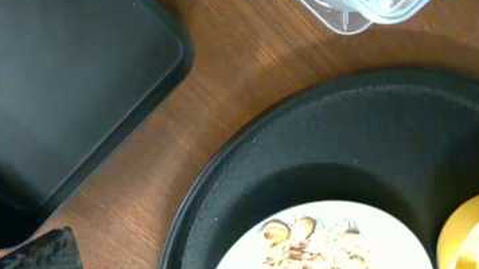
* **tool tip to the round black tray at (400, 140) along axis:** 9 in.
* **the round black tray at (400, 140) sideways correction:** Right: 3 in.
* **jaw tips to the shallow black rectangular tray at (27, 53) forward along the tool axis:** 8 in.
* **the shallow black rectangular tray at (27, 53) lateral side relative to the gripper:** Left.
